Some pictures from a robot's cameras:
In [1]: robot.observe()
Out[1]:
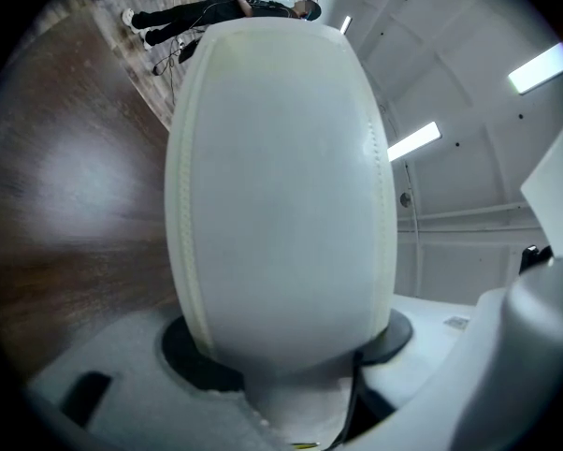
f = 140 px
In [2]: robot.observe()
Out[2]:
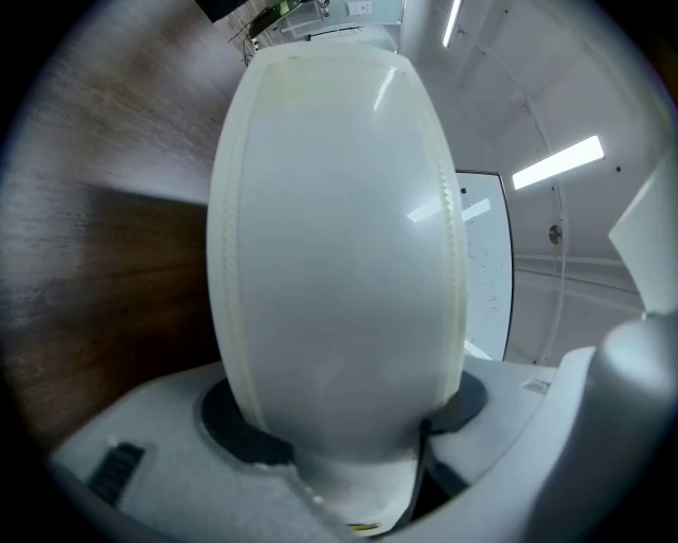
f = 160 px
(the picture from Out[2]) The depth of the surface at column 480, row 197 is 677 millimetres.
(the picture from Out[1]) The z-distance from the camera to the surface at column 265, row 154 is 60 millimetres.
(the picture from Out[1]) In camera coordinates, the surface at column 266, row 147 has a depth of 60 millimetres.
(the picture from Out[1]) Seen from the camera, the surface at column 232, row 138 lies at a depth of 58 millimetres.
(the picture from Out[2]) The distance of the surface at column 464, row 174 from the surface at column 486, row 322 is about 847 millimetres.
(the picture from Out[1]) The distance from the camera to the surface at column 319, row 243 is 66 millimetres.
